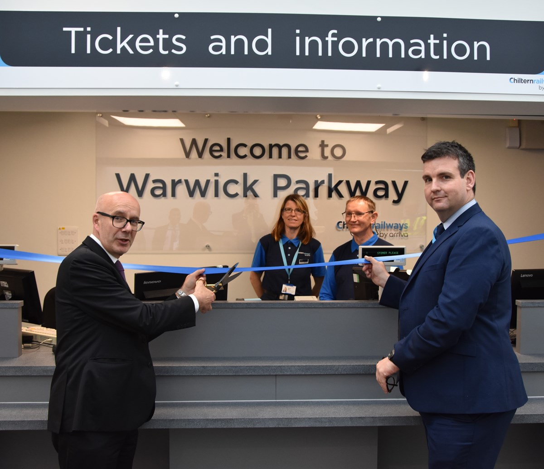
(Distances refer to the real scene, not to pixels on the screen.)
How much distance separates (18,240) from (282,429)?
3.84m

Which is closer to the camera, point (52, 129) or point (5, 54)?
point (5, 54)

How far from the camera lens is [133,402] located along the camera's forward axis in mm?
2049

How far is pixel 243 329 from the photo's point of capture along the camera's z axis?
2.62m

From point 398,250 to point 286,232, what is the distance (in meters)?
1.96

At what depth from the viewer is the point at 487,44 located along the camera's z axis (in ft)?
8.75

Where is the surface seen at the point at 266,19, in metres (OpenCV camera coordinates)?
(-0.03, -1.11, 2.62)

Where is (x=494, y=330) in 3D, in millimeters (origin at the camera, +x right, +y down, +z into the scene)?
(827, 357, 1886)

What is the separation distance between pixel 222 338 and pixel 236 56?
1.46 metres

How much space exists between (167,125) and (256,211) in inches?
50.0

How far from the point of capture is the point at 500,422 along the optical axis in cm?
192

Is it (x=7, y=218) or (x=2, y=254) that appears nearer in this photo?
(x=2, y=254)

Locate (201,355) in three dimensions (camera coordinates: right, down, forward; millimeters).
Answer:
(-368, 627, 2631)

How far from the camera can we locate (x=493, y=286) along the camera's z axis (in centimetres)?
187

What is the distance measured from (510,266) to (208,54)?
177 cm

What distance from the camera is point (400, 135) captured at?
5371 mm

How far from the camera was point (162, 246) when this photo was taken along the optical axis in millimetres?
5215

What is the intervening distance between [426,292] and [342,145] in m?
3.56

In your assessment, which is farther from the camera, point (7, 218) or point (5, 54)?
point (7, 218)

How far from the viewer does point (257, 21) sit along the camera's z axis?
8.61 ft

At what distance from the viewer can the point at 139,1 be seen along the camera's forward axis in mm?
2594
